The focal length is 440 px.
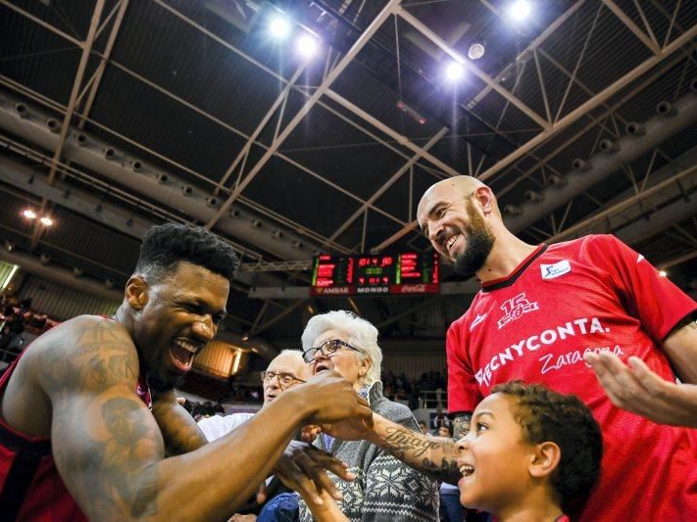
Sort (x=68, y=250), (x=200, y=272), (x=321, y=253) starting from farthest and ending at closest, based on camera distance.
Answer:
(x=68, y=250), (x=321, y=253), (x=200, y=272)

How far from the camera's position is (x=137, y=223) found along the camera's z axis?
12.8m

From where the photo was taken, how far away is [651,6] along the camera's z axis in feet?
24.8

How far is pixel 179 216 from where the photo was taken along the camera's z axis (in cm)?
1357

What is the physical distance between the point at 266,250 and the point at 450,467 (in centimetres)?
1157

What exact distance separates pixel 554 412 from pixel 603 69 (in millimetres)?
9153

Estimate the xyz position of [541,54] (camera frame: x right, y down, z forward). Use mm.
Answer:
(3750, -4013, 8404)

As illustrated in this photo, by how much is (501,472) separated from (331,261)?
32.5 feet

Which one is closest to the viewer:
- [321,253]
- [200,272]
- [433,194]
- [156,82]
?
[200,272]

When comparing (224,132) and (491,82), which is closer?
(491,82)

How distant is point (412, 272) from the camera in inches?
411

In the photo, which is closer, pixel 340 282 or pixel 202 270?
pixel 202 270

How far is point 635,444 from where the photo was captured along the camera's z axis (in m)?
1.35

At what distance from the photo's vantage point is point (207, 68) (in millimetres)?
9427

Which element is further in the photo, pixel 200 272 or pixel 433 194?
pixel 433 194

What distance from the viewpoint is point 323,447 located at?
2490 mm

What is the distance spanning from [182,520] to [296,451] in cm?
74

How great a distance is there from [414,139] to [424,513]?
9.15m

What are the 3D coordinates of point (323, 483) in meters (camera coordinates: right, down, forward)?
(-0.09, 0.83, 1.63)

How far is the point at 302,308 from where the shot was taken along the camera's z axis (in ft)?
60.2

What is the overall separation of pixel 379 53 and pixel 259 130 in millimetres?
3446

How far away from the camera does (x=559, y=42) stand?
8165 mm

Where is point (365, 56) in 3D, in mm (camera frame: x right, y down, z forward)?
(318, -3858, 8229)
